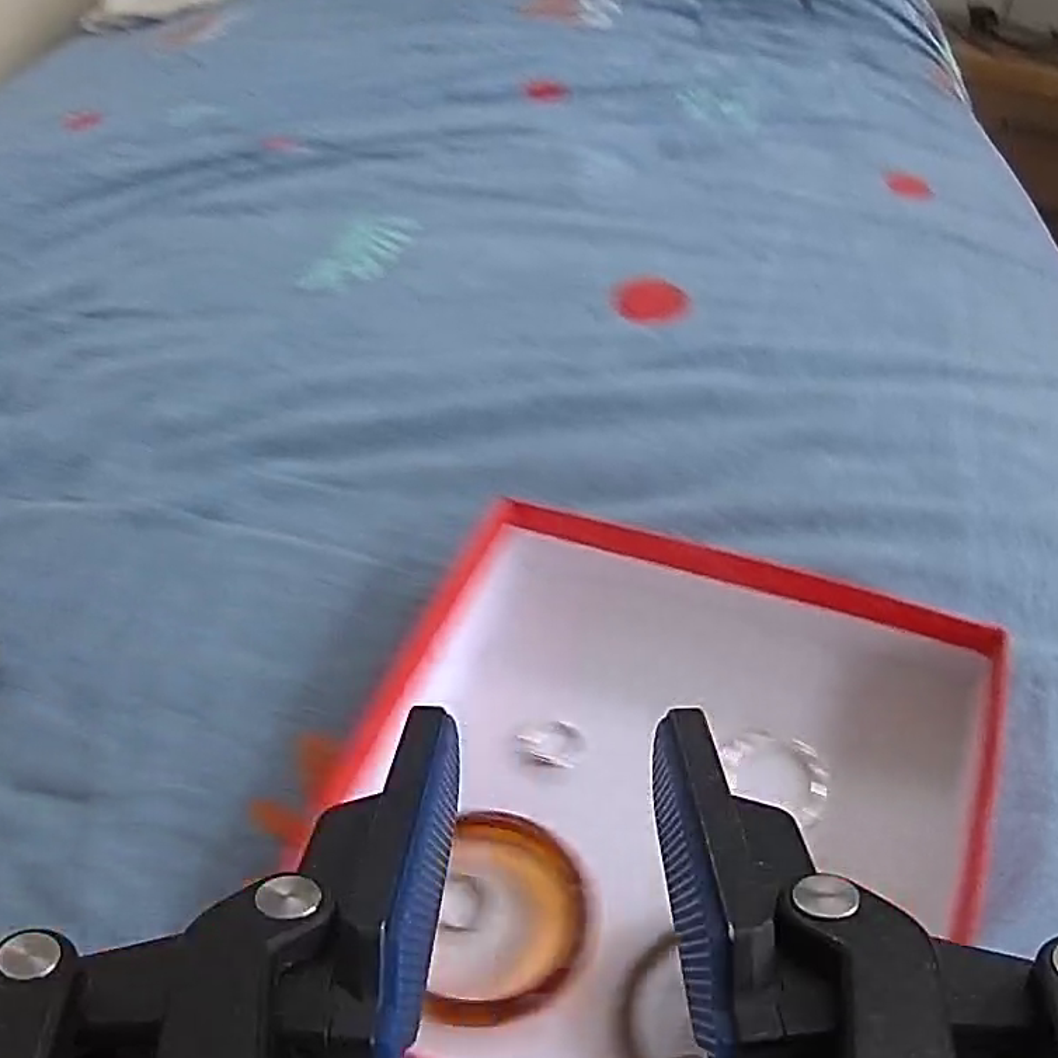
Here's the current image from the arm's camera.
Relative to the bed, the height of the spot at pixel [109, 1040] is 20 cm.
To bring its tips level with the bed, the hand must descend 16 cm.
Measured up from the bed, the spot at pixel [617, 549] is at 3 cm.
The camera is 28 cm above the bed.
